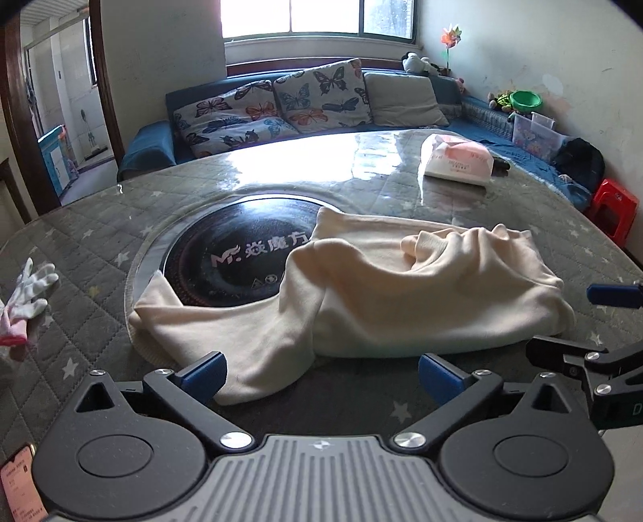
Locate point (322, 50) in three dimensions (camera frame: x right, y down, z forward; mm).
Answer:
(-12, -2072, 2077)

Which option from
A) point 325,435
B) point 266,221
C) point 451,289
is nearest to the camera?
point 325,435

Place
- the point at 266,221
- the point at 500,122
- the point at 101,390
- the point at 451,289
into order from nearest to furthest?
1. the point at 101,390
2. the point at 451,289
3. the point at 266,221
4. the point at 500,122

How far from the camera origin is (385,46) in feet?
7.293

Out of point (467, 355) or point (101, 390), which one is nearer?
point (101, 390)

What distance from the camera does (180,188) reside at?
0.445 meters

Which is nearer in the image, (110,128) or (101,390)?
(101,390)

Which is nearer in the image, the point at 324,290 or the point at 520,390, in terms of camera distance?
the point at 520,390

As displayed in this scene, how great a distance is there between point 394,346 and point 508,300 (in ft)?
0.425

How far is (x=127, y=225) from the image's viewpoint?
371 millimetres

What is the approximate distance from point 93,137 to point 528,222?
4609mm

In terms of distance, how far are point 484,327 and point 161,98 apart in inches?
80.18

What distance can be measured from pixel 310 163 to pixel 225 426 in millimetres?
495

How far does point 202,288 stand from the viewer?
28.7 cm

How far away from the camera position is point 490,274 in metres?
0.257

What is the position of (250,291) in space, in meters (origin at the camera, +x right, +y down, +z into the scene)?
(-0.071, 0.009, 0.284)

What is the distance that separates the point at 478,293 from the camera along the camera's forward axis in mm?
256

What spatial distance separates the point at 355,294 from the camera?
23.1 cm

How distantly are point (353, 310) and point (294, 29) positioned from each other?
288.4 centimetres

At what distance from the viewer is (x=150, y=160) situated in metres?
0.999

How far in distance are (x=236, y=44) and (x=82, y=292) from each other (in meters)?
2.515

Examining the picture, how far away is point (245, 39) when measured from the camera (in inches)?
71.96

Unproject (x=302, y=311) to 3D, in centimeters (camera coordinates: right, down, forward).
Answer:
(-1.5, 2.1, 21.7)
